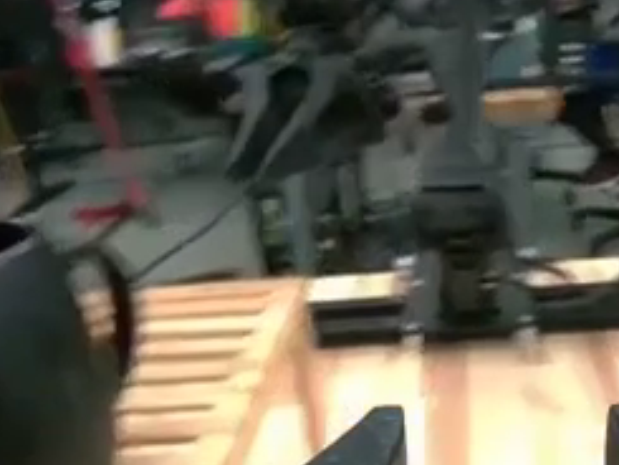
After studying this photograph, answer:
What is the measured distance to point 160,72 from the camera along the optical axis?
16.540 feet

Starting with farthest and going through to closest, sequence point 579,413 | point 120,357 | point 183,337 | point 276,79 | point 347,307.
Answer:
point 347,307
point 579,413
point 276,79
point 183,337
point 120,357

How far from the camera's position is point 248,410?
0.381 m

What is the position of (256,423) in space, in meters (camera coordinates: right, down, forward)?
(-0.024, 0.090, 0.386)

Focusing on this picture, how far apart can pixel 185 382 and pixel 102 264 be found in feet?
0.377

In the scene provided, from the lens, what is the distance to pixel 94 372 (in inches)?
11.28

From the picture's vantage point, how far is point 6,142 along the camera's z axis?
4983mm

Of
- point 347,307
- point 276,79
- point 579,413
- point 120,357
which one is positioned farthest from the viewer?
point 347,307

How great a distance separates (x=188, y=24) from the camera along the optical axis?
5.013m

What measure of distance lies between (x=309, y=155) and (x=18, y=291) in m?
0.267

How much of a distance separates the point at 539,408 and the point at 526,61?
208.2cm

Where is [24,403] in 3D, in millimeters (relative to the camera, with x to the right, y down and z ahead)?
(-85, 52, 259)

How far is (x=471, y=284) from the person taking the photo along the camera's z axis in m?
0.785

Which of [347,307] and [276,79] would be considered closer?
[276,79]

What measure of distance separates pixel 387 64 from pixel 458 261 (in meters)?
0.305

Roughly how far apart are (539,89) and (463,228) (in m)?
1.708

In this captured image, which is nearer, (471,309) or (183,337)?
(183,337)

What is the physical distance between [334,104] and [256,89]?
0.065 metres

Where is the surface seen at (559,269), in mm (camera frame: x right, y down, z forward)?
(290, 42, 914)

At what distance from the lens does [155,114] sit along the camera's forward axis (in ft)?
16.719

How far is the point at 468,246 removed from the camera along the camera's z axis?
766 millimetres

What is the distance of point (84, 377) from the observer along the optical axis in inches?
11.08

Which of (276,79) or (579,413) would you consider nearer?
(276,79)
